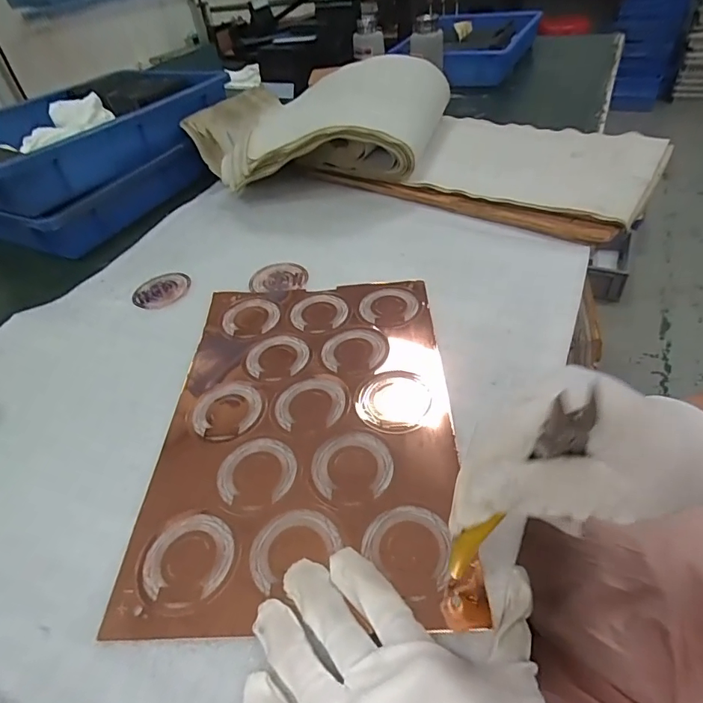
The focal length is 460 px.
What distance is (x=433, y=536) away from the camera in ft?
0.885

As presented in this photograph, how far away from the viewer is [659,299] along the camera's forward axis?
1.459 metres

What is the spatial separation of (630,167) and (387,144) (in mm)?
274

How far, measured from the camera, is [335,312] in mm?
429

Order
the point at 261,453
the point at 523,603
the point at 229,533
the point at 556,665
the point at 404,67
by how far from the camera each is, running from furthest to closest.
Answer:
the point at 404,67, the point at 556,665, the point at 261,453, the point at 229,533, the point at 523,603

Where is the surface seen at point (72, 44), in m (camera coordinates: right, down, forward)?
(-0.911, -1.004, 1.509)

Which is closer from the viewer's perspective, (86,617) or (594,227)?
(86,617)

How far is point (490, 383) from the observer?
1.155ft

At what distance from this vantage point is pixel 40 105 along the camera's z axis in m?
0.637

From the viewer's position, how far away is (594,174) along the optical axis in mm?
524

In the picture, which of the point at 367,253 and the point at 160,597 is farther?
the point at 367,253

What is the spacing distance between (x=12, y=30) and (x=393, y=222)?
63.36 inches

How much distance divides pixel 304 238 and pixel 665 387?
115.6 cm

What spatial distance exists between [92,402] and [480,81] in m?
0.900

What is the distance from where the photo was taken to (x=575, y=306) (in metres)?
0.393

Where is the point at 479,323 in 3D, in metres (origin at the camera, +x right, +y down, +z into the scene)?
(0.110, -0.024, 0.400)

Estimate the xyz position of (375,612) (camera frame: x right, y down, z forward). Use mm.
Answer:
(12, 129, 229)

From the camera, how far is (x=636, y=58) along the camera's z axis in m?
2.212

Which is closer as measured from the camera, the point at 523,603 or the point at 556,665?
the point at 523,603

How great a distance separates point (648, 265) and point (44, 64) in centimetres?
209.0

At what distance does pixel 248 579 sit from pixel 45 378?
258 mm

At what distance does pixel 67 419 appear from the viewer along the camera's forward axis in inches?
14.16

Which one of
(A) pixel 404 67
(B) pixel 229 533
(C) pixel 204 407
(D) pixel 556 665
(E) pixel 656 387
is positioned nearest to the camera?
(B) pixel 229 533
